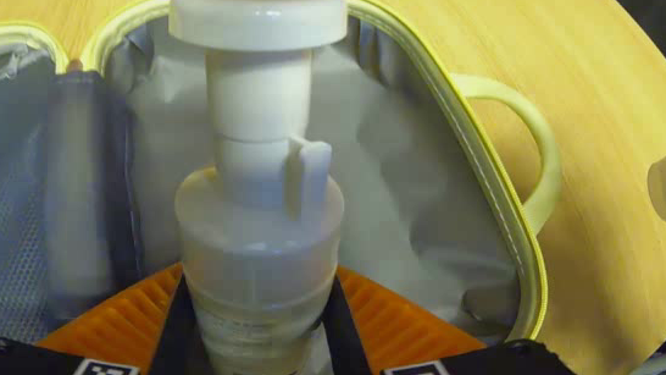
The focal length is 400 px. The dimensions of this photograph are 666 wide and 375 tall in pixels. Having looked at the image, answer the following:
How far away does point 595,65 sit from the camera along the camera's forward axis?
0.423 meters

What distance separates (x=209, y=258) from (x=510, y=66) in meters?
0.392

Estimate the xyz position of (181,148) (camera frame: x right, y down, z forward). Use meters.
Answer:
(-0.102, -0.027, 0.247)

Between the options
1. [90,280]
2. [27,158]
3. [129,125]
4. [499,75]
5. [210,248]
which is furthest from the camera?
[499,75]

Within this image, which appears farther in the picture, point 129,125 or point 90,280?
point 129,125

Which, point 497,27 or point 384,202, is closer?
point 384,202

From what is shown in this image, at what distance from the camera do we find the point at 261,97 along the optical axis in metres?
0.075

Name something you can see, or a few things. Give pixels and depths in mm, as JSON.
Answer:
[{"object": "suitcase", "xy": [483, 143], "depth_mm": 235}]

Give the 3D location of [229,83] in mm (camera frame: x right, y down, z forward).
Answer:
(-21, -23, 74)

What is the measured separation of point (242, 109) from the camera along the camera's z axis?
77mm

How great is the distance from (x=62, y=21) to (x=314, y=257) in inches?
14.10

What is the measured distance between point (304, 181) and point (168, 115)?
205 mm

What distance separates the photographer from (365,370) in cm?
9.1

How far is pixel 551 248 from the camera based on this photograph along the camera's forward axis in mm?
299

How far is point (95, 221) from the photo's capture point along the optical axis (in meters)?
0.165

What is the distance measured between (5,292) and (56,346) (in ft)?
0.434

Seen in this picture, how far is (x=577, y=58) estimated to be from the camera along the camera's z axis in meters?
0.417

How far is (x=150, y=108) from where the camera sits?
25.2cm
